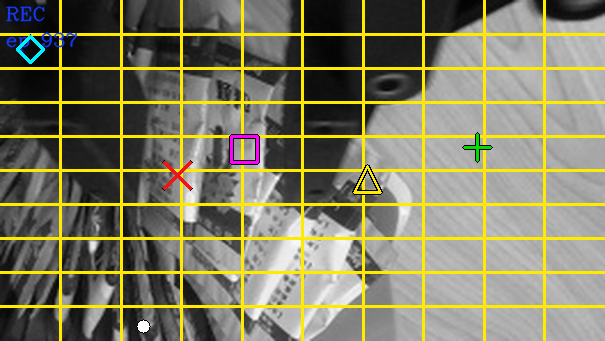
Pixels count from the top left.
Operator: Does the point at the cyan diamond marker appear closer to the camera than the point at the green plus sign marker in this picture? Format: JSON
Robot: {"estimate": true}
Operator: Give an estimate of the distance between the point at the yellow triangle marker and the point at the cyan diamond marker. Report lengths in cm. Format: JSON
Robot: {"estimate_cm": 10.5}
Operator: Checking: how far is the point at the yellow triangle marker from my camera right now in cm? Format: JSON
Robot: {"estimate_cm": 15.4}
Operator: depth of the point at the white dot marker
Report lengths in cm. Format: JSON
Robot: {"estimate_cm": 16.4}
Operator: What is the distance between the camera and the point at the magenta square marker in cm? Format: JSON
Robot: {"estimate_cm": 15.5}
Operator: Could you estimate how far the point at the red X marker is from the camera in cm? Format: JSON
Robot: {"estimate_cm": 14.9}
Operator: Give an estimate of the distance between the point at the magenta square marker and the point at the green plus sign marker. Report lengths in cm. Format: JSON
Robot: {"estimate_cm": 12.7}
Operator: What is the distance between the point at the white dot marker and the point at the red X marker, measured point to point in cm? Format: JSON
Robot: {"estimate_cm": 5.7}
